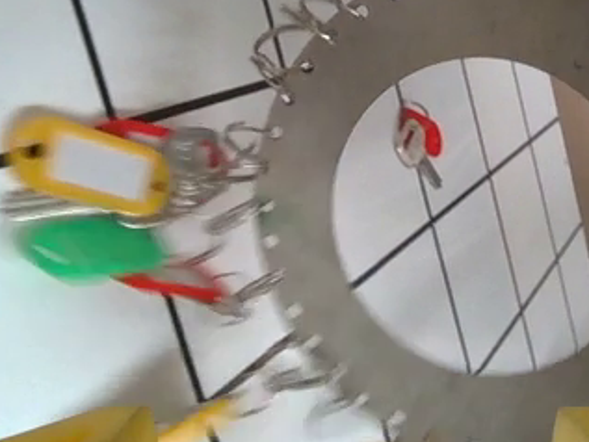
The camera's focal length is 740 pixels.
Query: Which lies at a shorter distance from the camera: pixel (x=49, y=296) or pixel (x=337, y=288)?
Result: pixel (x=337, y=288)
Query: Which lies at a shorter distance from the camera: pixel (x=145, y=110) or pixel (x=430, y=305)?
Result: pixel (x=145, y=110)
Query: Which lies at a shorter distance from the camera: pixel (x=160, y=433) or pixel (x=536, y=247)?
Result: pixel (x=160, y=433)
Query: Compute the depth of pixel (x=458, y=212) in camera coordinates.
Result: roughly 44.4cm
